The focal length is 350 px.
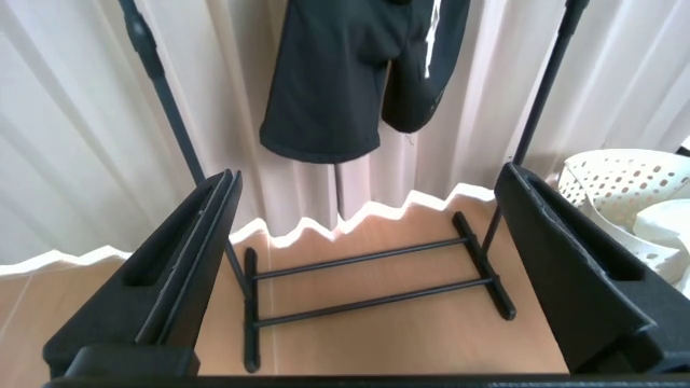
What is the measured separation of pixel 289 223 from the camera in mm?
1272

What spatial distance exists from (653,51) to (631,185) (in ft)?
1.342

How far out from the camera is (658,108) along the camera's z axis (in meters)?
1.249

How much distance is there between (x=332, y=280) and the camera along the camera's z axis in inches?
45.88

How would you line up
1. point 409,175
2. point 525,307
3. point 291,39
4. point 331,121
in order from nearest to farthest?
point 291,39 < point 331,121 < point 525,307 < point 409,175

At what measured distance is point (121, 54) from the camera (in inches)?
32.25

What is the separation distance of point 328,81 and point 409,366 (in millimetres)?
816

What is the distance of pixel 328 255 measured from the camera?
1.235 m

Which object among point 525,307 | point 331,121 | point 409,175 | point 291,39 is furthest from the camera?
point 409,175

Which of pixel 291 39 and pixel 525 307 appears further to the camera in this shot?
pixel 525 307

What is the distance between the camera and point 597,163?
1090 mm

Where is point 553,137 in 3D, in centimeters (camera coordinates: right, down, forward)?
(74.8, -18.9, 124.2)

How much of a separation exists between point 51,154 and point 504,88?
1300mm

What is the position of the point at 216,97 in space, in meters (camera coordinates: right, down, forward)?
(-0.319, -0.241, 0.913)

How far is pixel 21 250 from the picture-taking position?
3.945 feet

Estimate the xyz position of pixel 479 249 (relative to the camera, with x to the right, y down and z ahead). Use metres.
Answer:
(0.461, 0.194, 1.178)

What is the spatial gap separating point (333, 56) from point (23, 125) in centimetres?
89.1

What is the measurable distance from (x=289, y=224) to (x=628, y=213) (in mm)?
1135

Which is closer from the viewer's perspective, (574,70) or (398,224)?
(574,70)

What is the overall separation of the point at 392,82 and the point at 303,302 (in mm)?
746

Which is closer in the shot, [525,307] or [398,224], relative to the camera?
[525,307]

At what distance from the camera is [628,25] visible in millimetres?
987

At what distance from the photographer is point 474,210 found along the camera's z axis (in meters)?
1.339
